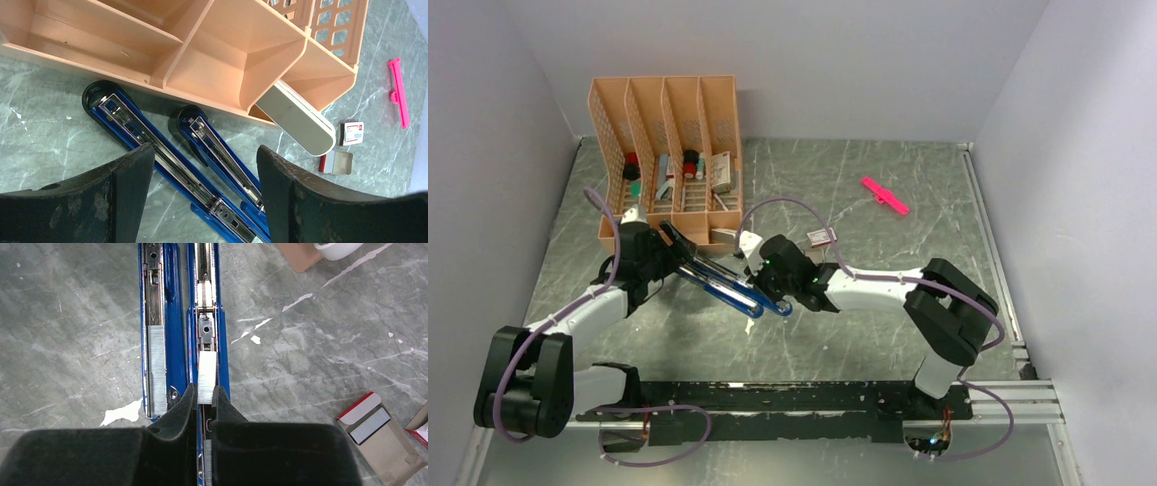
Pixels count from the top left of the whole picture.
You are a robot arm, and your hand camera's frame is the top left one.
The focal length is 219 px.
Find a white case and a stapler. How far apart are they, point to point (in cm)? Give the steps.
White case: at (300, 118), depth ≈ 19.7 cm
Stapler: at (170, 158), depth ≈ 17.6 cm
Difference across the image ≈ 11.9 cm
Depth difference = 19.7 - 17.6 = 2.1 cm
Distance = √(difference across the image² + depth difference²) = √(11.9² + 2.1²) = 12.1 cm
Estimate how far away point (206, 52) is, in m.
0.18
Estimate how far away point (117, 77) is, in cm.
13.0
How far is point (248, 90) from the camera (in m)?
0.20
